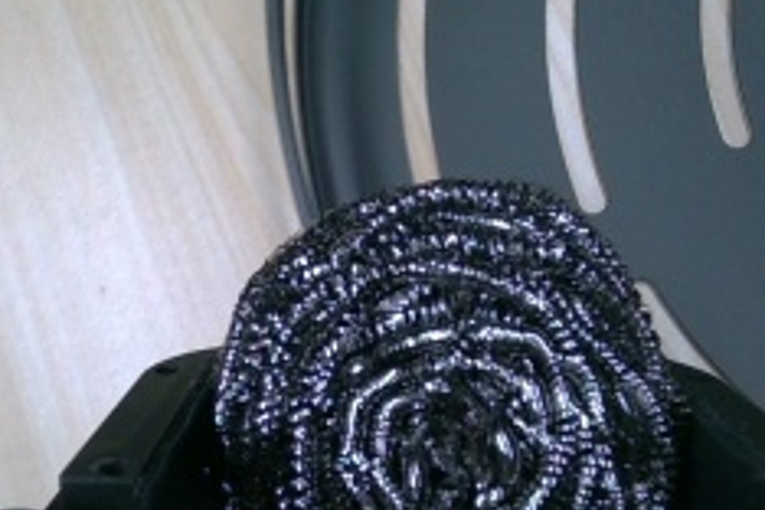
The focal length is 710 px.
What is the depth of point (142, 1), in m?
0.21
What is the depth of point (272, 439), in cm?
7.0
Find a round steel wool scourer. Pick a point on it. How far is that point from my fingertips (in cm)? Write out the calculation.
Where the fingertips would meet: pixel (408, 387), depth ≈ 11.2 cm
Round steel wool scourer: pixel (452, 403), depth ≈ 6.6 cm
Ahead = object depth - fingertip depth = 6.6 - 11.2 = -4.6 cm
Right of the fingertips ≈ 0.1 cm
Down from the fingertips ≈ -0.1 cm
Distance = √(ahead² + right² + down²) = √((-4.6)² + 0.1² + (-0.1)²) = 4.6 cm
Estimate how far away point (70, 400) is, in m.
0.20
